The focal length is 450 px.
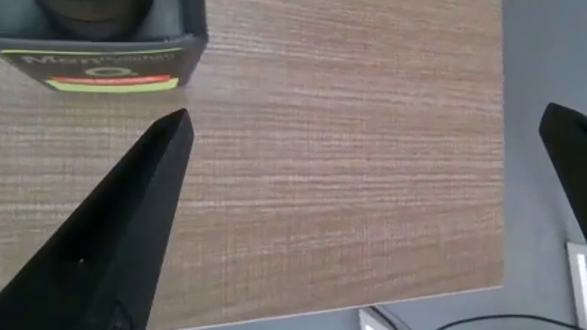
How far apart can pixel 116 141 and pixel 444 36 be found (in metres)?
0.213

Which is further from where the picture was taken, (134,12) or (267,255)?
(267,255)

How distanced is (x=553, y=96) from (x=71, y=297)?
5.442 feet

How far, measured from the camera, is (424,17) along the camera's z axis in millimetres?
285

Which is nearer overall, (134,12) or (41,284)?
(41,284)

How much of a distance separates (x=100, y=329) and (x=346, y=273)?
0.210 m

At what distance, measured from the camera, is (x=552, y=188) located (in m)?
1.467

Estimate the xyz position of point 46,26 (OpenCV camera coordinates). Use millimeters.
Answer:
(-70, -40, 131)

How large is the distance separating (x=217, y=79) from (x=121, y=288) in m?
0.175

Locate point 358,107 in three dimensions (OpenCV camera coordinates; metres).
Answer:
(0.041, -0.036, 0.271)

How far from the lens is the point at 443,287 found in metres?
0.292

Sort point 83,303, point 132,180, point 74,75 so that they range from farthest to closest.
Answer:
point 74,75 → point 132,180 → point 83,303

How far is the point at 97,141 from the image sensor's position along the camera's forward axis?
0.227 metres

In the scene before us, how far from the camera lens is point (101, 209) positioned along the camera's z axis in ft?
0.292

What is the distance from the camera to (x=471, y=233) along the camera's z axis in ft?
0.981

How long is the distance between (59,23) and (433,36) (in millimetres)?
230

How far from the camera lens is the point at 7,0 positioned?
0.127 metres

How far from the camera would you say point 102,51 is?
5.47 inches

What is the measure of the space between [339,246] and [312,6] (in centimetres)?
14.4

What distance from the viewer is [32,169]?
21.8 cm

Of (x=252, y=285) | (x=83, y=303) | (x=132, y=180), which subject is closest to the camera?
(x=83, y=303)

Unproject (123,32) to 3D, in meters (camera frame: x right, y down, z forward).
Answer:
(-0.049, -0.039, 0.132)

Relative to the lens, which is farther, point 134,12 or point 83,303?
point 134,12
